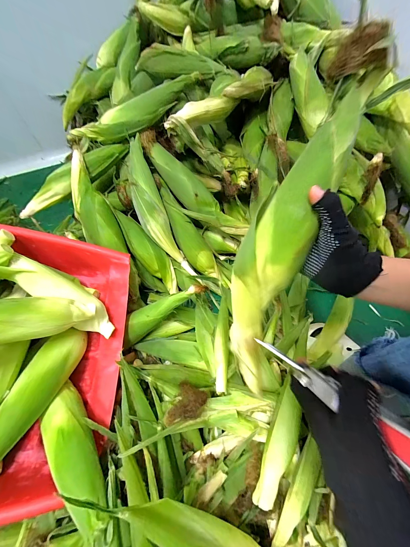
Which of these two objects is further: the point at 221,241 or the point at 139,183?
the point at 221,241

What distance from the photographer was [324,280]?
28.3cm

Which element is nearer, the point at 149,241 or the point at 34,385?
the point at 34,385

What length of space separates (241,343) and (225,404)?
130mm

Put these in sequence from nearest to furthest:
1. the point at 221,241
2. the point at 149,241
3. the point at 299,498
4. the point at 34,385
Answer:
the point at 299,498
the point at 34,385
the point at 149,241
the point at 221,241

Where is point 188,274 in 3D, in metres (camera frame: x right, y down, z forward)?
(-0.042, 0.001, 0.568)

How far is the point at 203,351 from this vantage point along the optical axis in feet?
1.52

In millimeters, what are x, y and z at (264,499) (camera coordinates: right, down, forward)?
(75, 284, 288)

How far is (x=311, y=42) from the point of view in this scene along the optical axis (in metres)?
0.52

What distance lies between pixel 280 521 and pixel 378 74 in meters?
0.52

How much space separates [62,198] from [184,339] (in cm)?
42.7

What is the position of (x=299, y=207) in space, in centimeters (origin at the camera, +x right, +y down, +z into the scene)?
(10.4, -7.3, 25.4)

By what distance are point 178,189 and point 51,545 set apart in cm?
60.8

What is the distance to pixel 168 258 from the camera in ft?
1.85

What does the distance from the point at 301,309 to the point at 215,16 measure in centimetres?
73.5

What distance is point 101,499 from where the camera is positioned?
279mm

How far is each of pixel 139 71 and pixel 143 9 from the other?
0.19 metres

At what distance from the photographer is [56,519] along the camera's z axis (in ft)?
1.01

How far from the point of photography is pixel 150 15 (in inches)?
26.33

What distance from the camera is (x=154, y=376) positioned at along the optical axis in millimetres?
428

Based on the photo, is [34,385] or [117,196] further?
[117,196]

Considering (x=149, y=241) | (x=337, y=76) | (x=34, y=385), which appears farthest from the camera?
(x=149, y=241)

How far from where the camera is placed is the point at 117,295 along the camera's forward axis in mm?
483
